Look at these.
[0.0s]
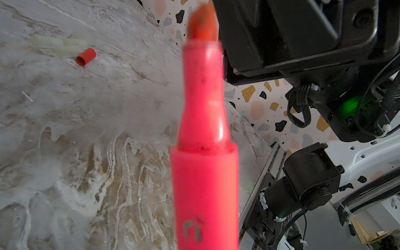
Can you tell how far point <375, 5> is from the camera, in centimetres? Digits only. 8.9
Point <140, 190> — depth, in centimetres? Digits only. 26.4
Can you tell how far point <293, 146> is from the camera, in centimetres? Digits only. 66.4
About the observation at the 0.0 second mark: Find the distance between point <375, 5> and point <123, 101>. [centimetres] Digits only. 34.4
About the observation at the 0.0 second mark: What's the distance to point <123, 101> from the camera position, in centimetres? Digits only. 36.3
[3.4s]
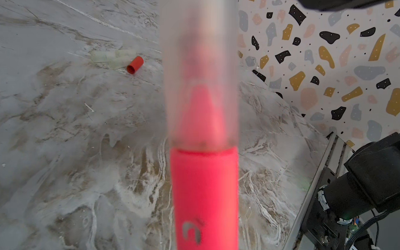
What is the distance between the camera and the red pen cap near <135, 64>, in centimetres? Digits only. 38.0
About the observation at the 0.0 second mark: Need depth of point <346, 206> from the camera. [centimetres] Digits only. 59.3
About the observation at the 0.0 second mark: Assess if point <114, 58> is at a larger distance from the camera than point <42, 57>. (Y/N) Y
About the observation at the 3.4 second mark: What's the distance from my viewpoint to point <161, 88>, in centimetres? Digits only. 38.4
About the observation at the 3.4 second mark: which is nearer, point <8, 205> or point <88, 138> point <8, 205>
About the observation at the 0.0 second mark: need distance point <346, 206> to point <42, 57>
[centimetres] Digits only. 82.4
